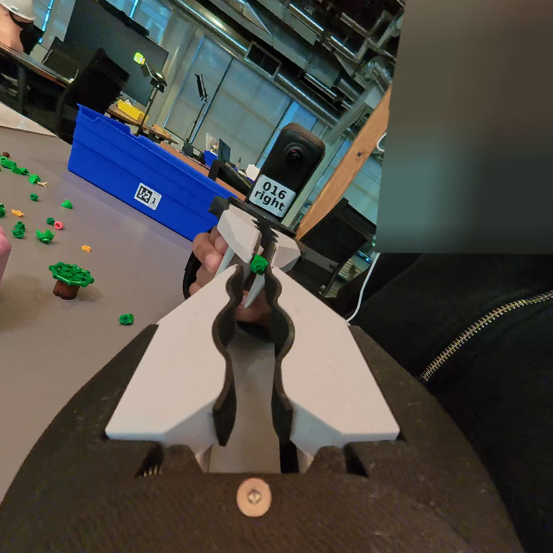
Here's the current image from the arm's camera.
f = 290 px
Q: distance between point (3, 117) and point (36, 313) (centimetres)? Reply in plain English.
A string stretched from point (3, 117) to point (36, 313) would measure 57.3 cm.
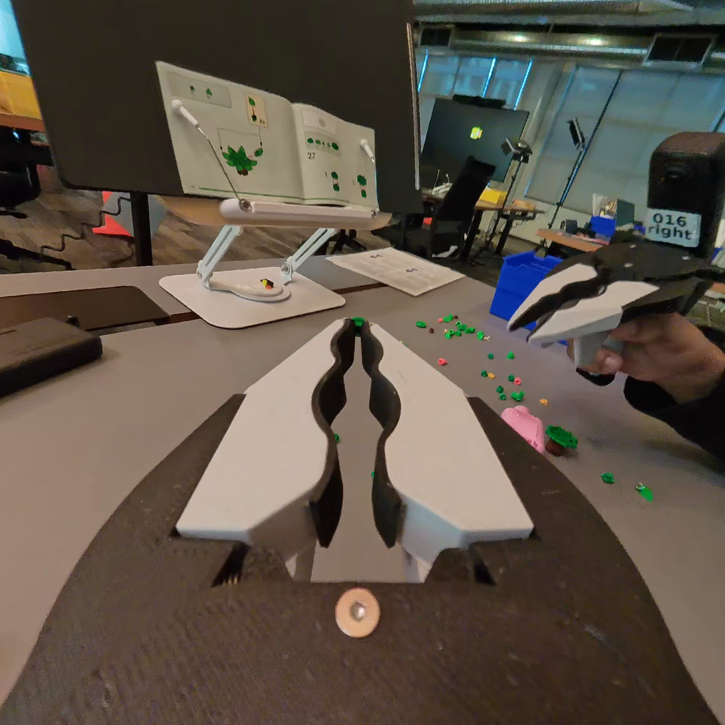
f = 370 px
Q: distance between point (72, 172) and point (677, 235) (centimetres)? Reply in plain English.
A string stretched from point (72, 172) to point (677, 235) would measure 46.1 cm.
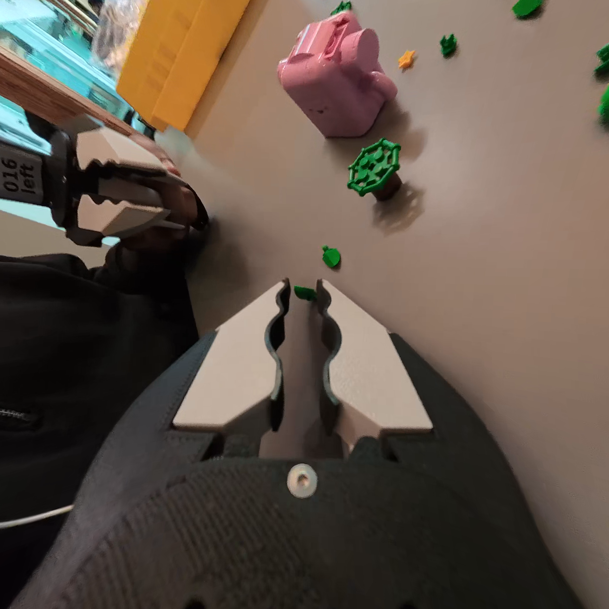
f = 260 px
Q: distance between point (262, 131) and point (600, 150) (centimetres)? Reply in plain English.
A string stretched from point (262, 131) to point (600, 150) would measure 25.7 cm.
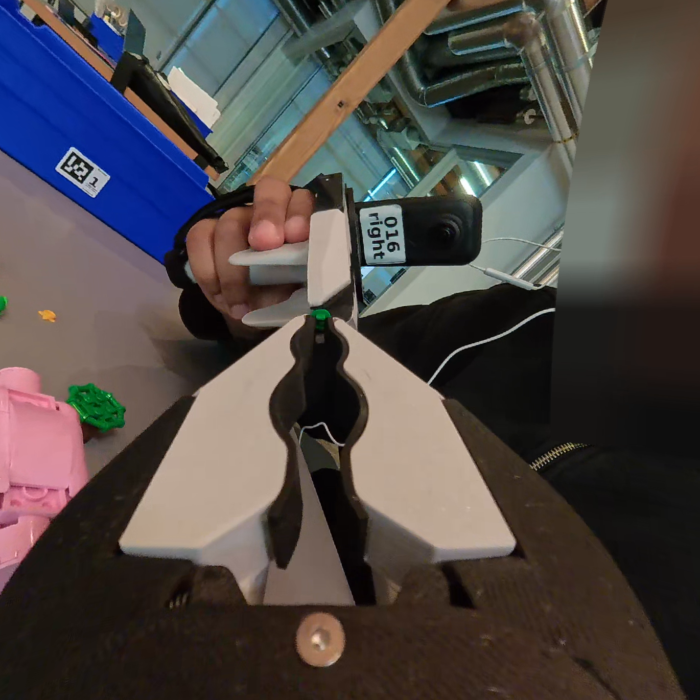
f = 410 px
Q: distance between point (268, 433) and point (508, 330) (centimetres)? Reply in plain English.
A string stretched from point (268, 433) to point (508, 330) would measure 34.8 cm.
